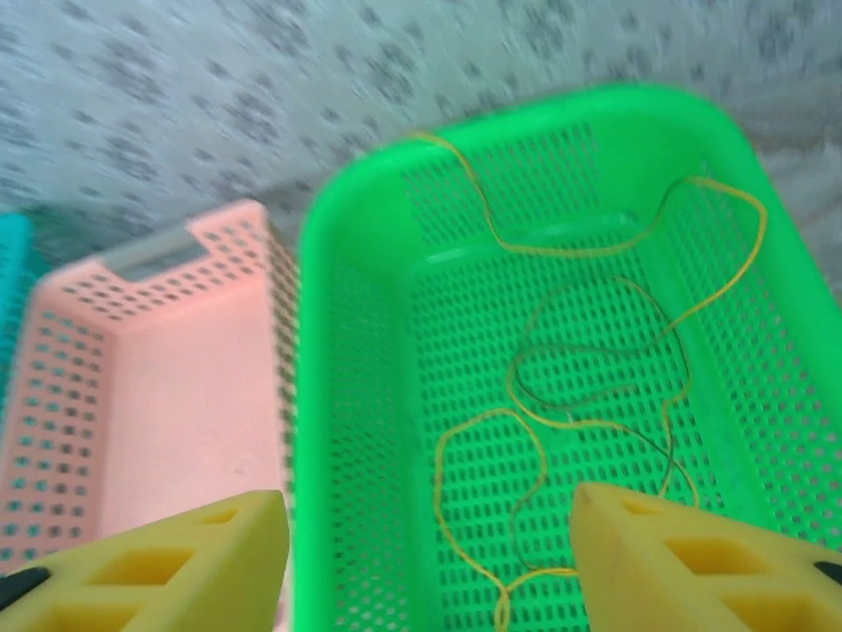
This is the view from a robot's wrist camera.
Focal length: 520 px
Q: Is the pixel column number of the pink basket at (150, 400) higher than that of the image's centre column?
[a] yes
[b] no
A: b
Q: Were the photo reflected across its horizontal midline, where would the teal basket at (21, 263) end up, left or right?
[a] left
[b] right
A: a
